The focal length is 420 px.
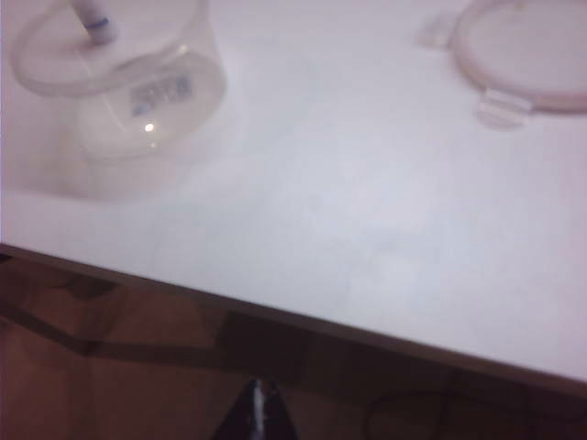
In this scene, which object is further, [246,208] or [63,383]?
[63,383]

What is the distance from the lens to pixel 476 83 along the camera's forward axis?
1.027 feet

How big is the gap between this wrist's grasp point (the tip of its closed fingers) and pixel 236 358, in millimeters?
978

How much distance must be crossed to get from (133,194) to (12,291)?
1223 mm

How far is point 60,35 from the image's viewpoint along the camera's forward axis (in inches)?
14.17

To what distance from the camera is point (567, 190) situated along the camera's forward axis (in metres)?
0.25

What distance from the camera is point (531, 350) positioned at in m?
0.20

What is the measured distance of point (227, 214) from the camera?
0.943 feet

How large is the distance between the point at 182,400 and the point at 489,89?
94.4 cm

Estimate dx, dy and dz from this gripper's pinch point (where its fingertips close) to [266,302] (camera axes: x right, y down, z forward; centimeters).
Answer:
(-1.0, 1.2, 14.9)

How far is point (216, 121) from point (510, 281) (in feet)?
0.80

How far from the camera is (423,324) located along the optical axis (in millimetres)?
221

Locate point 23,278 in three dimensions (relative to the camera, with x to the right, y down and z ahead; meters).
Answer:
(-0.842, 0.182, 1.280)

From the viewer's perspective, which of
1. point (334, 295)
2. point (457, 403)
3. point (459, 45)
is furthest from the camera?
point (457, 403)

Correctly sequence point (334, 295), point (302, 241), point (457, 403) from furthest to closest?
point (457, 403)
point (302, 241)
point (334, 295)

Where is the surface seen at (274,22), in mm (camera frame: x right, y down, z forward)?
(-23, -191, 408)

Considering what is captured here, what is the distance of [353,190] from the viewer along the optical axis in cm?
27.9

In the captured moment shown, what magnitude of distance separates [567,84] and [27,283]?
56.22 inches

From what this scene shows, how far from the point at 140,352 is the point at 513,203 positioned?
1.03m

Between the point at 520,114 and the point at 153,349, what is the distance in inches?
40.20

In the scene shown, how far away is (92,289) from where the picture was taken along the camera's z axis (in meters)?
1.21

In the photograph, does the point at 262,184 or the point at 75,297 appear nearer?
the point at 262,184

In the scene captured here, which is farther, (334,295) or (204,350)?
(204,350)

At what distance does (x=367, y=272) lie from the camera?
0.24 meters

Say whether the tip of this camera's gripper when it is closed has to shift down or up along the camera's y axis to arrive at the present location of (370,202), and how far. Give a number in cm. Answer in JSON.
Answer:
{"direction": "up", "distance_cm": 4.8}

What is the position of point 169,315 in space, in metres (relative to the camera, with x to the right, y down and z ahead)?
(-0.345, 0.258, 1.113)

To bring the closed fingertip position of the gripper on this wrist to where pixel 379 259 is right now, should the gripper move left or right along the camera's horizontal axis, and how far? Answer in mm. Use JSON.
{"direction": "right", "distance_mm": 57}
